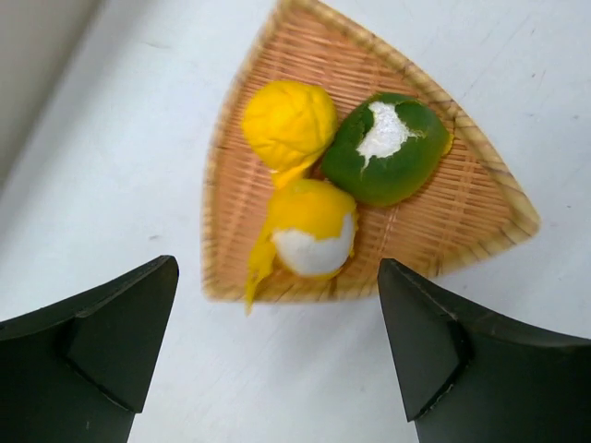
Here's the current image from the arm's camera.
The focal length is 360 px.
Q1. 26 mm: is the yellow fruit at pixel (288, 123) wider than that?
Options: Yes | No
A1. Yes

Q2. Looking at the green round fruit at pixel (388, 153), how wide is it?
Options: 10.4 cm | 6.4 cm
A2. 6.4 cm

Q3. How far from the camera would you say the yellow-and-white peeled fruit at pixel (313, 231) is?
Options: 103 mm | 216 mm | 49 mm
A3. 216 mm

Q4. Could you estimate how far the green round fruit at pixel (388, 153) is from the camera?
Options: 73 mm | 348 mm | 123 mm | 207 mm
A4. 207 mm

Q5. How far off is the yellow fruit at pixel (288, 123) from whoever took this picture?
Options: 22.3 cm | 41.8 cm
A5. 22.3 cm

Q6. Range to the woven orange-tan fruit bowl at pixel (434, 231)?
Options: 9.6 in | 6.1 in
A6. 9.6 in

